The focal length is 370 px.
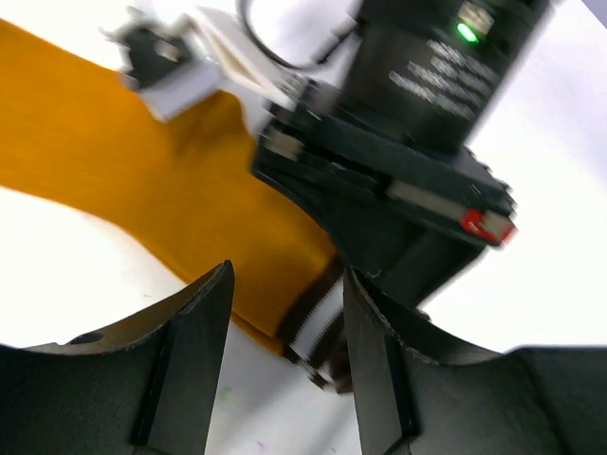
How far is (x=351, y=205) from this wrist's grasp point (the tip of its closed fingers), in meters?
0.04

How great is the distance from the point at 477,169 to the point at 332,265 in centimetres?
9.6

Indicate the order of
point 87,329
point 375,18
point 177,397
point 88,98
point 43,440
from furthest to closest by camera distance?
1. point 88,98
2. point 87,329
3. point 375,18
4. point 177,397
5. point 43,440

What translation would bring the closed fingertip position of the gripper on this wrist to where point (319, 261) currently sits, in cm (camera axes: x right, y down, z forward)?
(1.5, 0.0, 5.6)

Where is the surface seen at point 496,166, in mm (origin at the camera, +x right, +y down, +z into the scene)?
(149, -49, 283)

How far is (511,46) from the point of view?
11.6cm

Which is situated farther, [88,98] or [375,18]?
[88,98]

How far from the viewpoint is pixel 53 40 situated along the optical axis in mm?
200

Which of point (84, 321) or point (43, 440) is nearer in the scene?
point (43, 440)

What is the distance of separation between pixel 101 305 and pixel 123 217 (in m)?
0.04

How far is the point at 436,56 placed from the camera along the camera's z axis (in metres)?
0.12

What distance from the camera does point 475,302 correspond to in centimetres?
24.1

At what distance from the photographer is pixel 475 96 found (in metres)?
0.12

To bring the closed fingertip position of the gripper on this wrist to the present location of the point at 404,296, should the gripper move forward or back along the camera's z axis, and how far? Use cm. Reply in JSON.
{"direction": "forward", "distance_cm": 2.5}

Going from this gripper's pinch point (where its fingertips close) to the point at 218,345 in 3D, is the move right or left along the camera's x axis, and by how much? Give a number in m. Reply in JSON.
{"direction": "left", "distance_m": 0.022}

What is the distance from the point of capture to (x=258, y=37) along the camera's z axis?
24.4cm

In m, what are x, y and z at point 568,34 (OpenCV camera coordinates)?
(0.269, -0.197, 0.370)

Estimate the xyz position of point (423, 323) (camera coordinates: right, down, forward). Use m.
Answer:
(0.030, 0.023, 0.090)

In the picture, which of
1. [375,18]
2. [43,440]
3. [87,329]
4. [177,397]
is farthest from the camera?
[87,329]

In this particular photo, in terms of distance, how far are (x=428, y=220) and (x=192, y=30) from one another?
0.358ft

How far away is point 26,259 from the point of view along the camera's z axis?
0.17 meters

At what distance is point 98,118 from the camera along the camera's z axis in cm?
19.3

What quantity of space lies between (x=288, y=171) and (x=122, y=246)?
9.9 centimetres

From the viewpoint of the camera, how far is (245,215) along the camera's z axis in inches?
7.89

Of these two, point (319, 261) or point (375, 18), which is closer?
point (375, 18)

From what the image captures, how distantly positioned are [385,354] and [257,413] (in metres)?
0.13

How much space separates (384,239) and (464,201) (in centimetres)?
4.0
